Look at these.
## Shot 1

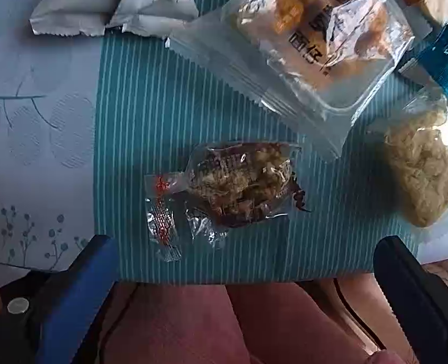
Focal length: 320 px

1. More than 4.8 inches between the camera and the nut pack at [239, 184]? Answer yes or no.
Yes.
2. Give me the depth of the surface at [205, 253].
Looks like 8.5 inches.
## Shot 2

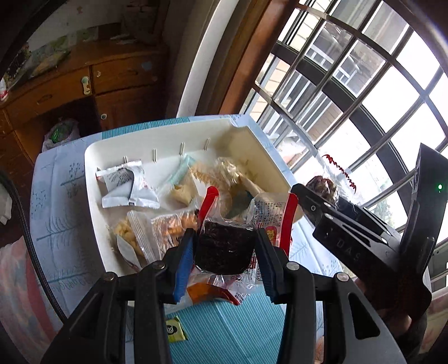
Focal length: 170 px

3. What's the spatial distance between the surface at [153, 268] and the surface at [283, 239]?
Just about 3.8 inches.
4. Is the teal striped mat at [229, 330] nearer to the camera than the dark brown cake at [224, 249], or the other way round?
The dark brown cake sits closer.
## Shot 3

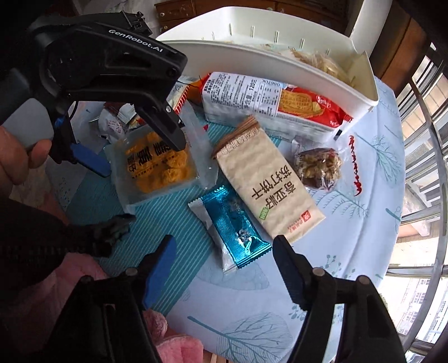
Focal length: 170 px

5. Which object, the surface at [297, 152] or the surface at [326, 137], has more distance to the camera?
The surface at [297, 152] is further.
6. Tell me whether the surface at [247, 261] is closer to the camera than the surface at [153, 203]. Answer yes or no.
Yes.
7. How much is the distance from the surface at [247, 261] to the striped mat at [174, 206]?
Somewhere around 3.8 inches.
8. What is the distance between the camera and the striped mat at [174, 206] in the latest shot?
Approximately 7.2 inches.
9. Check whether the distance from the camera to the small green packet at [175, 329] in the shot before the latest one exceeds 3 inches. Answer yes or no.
Yes.
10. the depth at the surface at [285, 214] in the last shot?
Its depth is about 5.9 inches.
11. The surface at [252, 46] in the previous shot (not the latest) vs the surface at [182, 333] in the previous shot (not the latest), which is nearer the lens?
The surface at [182, 333] in the previous shot (not the latest), I think.
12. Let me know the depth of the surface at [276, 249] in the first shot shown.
It's roughly 8.7 inches from the lens.
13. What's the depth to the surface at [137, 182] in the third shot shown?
Roughly 6.3 inches.
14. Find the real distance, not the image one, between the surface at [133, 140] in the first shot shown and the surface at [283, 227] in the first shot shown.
They're about 4.6 inches apart.
